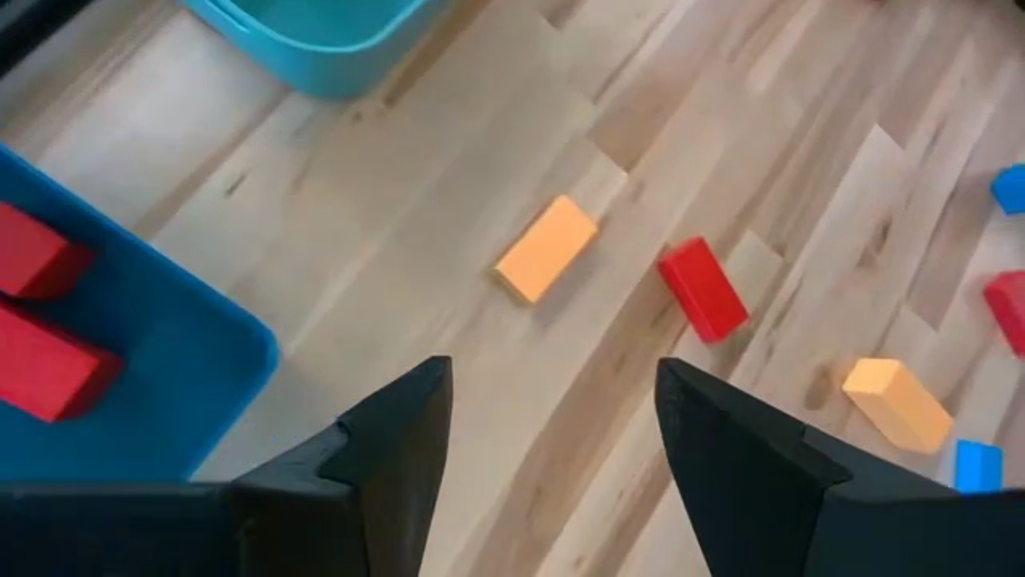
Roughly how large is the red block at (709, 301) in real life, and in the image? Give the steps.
Physical size ≈ 6.4 cm
Endpoints: (676, 245), (729, 335)
Size in the image = sqrt((729 - 676)^2 + (335 - 245)^2) = 104 px
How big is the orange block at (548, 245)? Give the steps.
Physical size ≈ 6.3 cm
Endpoints: (509, 290), (582, 209)
Size in the image = sqrt((582 - 509)^2 + (290 - 209)^2) = 109 px
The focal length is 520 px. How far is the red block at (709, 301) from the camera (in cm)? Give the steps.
Depth = focal length * physical size / size in the image = 520 * 6.4 / 104 = 32.0 cm
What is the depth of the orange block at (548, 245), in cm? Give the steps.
Depth = focal length * physical size / size in the image = 520 * 6.3 / 109 = 30.1 cm
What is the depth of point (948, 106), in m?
0.409
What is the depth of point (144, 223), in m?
0.251
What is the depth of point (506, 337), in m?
0.293
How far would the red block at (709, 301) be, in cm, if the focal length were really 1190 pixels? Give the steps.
Depth = focal length * physical size / size in the image = 1190 * 6.4 / 104 = 73.2 cm
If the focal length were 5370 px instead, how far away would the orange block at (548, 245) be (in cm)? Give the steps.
Depth = focal length * physical size / size in the image = 5370 * 6.3 / 109 = 310.4 cm
